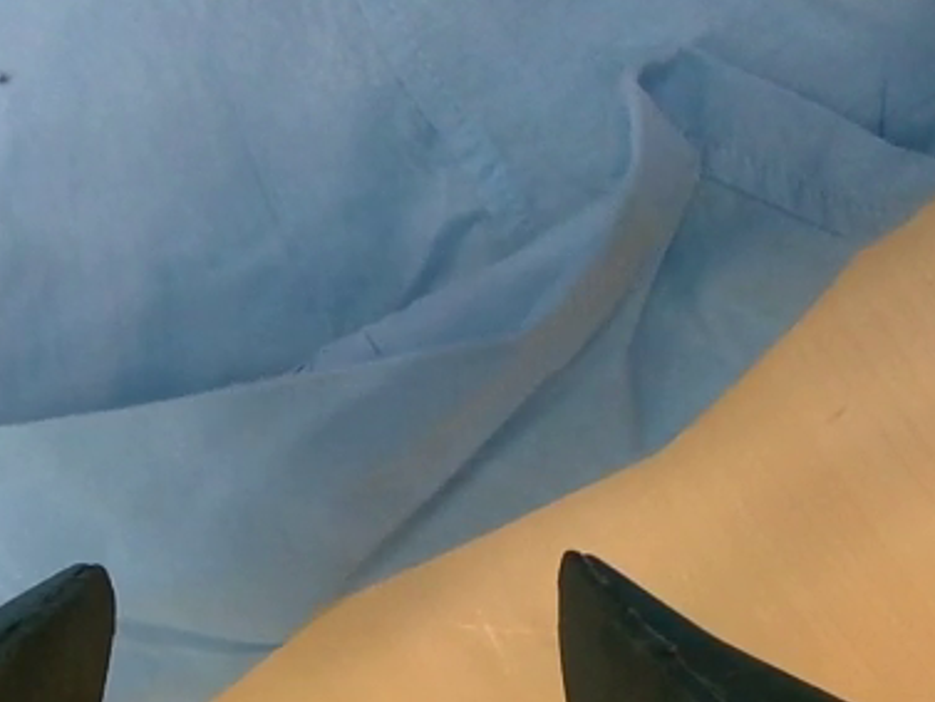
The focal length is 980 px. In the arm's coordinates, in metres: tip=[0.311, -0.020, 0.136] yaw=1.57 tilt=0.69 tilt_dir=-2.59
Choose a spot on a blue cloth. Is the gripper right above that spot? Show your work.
Blue cloth: at (221, 226)
Spot straight below the gripper: (512, 420)
Offset right in the image ≈ -0.071 m
Offset up in the image ≈ 0.045 m
Image right, in the arm's axes = (cos(yaw), sin(yaw)) = (cos(1.57), sin(1.57)) = (0.001, 1.000)
Image up, in the arm's axes = (-sin(yaw), cos(yaw)) = (-1.000, 0.001)
Move = offset right × image right + offset up × image up = -0.071 × (0.001, 1.000) + 0.045 × (-1.000, 0.001) = (-0.045, -0.071) m
Goal = tip + move = (0.311, -0.020) + (-0.045, -0.071) = (0.266, -0.091) m
Length of the move = √((-0.045)² + (-0.071)²) = 0.084 m
Lined up (within 0.02 m)? 0.084 ≥ 0.02, so no
